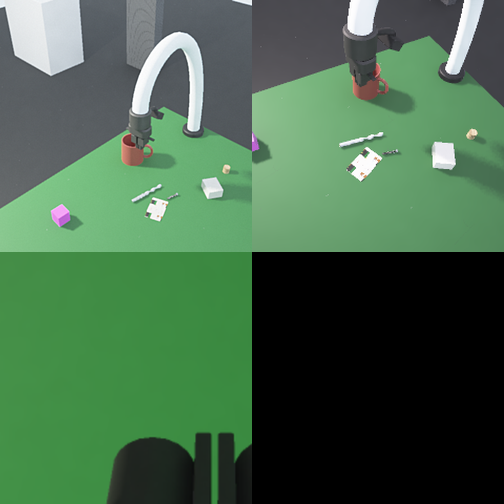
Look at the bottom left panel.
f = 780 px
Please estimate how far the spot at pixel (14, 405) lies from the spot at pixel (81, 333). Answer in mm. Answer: 40 millimetres
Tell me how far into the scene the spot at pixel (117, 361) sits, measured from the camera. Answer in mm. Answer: 277 millimetres
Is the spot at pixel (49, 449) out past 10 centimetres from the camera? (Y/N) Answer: Y
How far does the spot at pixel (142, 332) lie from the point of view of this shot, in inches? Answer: 10.6 inches
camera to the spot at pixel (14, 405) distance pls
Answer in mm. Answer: 291 millimetres
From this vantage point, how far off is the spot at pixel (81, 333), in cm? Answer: 27.2 centimetres
